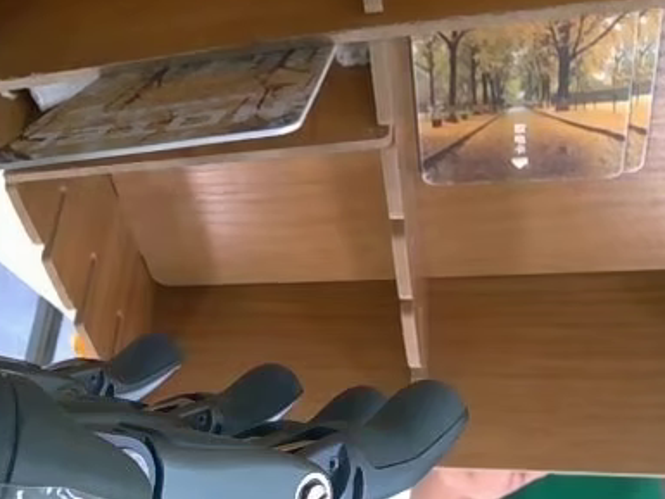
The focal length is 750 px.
* **the surface at column 161, row 9 z distance from camera:** 6.6 inches
* **range the surface at column 486, row 339 to the surface at column 161, row 9:** 5.7 inches
* **depth at the surface at column 432, row 140:** 8.8 inches
* **direct distance the surface at column 432, row 140–the surface at column 384, row 88:** 2.3 inches
* **the surface at column 384, row 88 depth value:** 6.6 inches
* **the surface at column 486, row 339 depth from viewpoint:** 9.7 inches
* **camera depth of the surface at column 256, row 280:** 10.6 inches
